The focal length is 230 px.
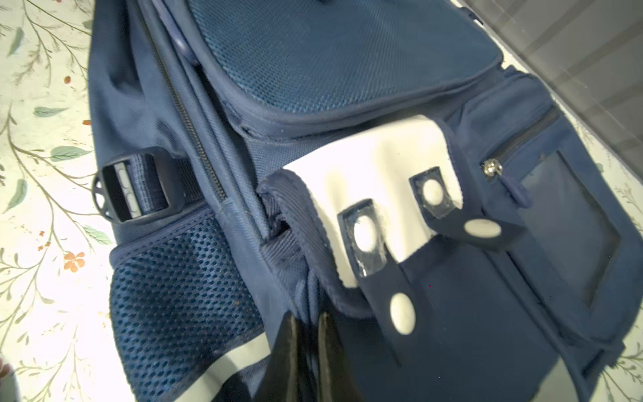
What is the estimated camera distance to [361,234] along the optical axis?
0.287 ft

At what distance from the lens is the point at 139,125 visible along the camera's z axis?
0.12 metres

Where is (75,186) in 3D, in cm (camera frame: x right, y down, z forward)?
(-19.5, -0.7, 18.8)

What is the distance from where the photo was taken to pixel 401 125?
11.7 centimetres

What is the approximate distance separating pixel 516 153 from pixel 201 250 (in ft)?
0.71

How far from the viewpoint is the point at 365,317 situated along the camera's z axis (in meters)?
0.08

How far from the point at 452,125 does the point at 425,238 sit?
0.09 meters

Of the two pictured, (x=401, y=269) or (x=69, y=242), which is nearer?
(x=401, y=269)

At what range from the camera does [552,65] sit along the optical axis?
31.7cm

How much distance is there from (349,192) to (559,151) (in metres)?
0.19

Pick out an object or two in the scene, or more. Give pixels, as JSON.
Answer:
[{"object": "mesh side pocket", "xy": [181, 299]}]

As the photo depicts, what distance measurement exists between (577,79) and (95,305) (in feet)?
1.91

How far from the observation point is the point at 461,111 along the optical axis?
15.8 centimetres

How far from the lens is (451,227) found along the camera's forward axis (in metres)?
0.11

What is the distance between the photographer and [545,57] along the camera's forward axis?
31.9cm

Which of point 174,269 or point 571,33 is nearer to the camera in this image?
point 174,269

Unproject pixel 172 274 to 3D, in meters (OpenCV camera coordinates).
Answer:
(-0.060, 0.032, 0.099)

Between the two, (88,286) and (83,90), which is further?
(83,90)
